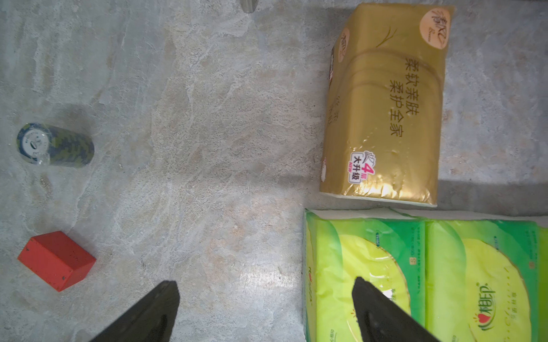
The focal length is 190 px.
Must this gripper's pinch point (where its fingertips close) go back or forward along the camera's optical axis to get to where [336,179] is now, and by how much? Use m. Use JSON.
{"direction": "forward", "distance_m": 0.077}

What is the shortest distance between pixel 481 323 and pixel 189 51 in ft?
1.23

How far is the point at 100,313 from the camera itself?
22.8cm

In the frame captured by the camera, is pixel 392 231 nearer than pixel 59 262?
Yes

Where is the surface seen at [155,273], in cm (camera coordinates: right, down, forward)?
(-13.3, 10.6, 22.7)

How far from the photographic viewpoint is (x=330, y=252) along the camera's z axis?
0.529 feet

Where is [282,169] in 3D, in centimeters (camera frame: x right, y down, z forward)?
(1.8, -0.9, 22.6)

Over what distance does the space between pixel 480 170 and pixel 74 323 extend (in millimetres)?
509

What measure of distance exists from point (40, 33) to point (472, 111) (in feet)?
1.70

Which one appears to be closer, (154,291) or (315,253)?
(154,291)

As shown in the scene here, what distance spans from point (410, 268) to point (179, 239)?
9.16 inches

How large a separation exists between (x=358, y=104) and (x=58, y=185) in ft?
1.11

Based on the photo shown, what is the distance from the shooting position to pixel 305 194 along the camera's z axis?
0.23 m

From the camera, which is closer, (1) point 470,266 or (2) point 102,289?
(1) point 470,266

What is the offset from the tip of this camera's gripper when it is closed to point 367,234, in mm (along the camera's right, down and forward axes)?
(84, -5, 66)

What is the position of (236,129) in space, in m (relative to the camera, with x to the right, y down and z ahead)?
(-0.037, -0.052, 0.227)

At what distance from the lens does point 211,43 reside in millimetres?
228

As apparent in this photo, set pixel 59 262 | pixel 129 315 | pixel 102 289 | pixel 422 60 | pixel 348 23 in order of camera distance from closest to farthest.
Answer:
pixel 129 315
pixel 422 60
pixel 348 23
pixel 59 262
pixel 102 289

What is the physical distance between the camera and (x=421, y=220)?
0.17 metres

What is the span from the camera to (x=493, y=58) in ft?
0.73

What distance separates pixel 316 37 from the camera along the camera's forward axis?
22.6cm

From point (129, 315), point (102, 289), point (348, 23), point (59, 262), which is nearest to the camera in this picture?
point (129, 315)

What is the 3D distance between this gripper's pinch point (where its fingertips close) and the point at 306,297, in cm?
13.4

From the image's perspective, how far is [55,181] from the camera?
0.753 ft

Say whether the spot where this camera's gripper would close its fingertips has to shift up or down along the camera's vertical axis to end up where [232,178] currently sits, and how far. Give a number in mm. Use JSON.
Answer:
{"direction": "up", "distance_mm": 49}

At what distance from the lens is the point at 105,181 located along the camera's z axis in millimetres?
229
